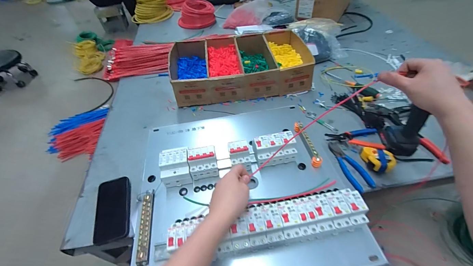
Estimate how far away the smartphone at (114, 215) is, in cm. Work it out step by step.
Edge pixels: (116, 178), (111, 241)
True size across the view ≈ 16.3 cm
Size in the image = √((116 - 111)² + (241 - 178)²) = 63 px
Focal length ≈ 220 px
Distance from the camera = focal length · true size / size in the image = 220 · 16.3 / 63 = 56.9 cm
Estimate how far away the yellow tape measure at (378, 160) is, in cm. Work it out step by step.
Edge pixels: (360, 156), (396, 163)
True size across the view ≈ 10.3 cm
Size in the image = √((396 - 360)² + (163 - 156)²) = 37 px
Distance from the camera = focal length · true size / size in the image = 220 · 10.3 / 37 = 61.2 cm
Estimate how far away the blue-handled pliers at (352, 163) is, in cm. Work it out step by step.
Edge pixels: (334, 142), (371, 188)
True size across the view ≈ 16.6 cm
Size in the image = √((371 - 334)² + (188 - 142)²) = 59 px
Distance from the camera = focal length · true size / size in the image = 220 · 16.6 / 59 = 61.9 cm
